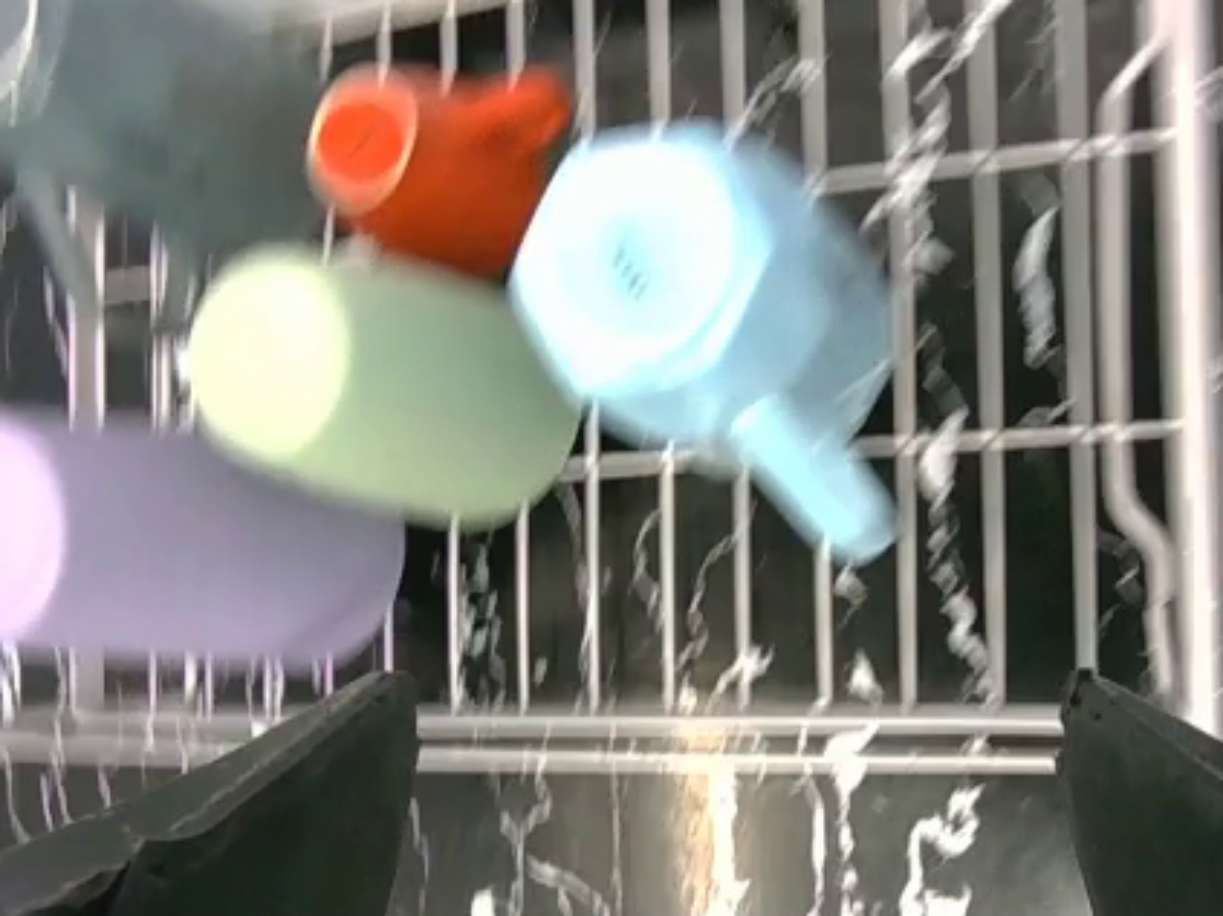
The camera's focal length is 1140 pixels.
From the camera's view, can you rule out the light blue mug at x=695, y=296 being to the right of the pale green cup?
no
Suppose this photo were printed on window glass so it reads correctly from indoors. Seen from indoors, is the light blue mug at x=695, y=296 to the right or left of the pale green cup?
right
If the orange mug at x=426, y=166 were pushed to the left in the image, would it end up nearer the photo's centre?
no
Rotating the picture 90 degrees counterclockwise, which would sit farther right, the orange mug at x=426, y=166 or the pale green cup?
the pale green cup
